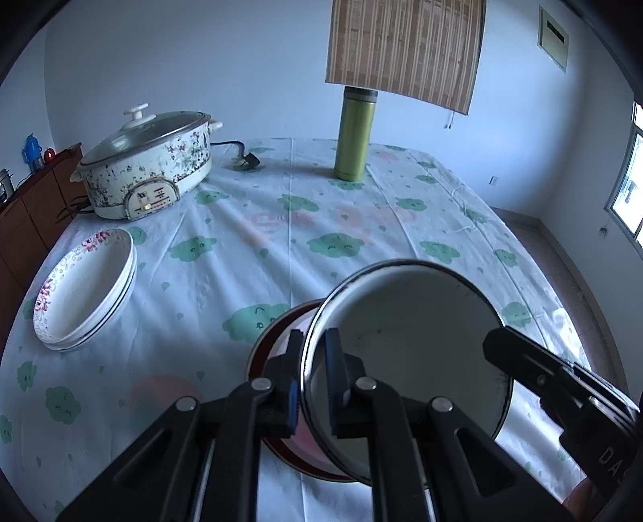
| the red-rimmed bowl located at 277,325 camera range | 0.16 meters. |
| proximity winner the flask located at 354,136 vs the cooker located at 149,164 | The cooker. |
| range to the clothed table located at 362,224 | 0.35 meters. |
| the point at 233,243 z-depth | 0.30 meters. |
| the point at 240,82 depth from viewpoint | 1.22 meters. |
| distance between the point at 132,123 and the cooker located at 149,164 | 0.14 meters. |
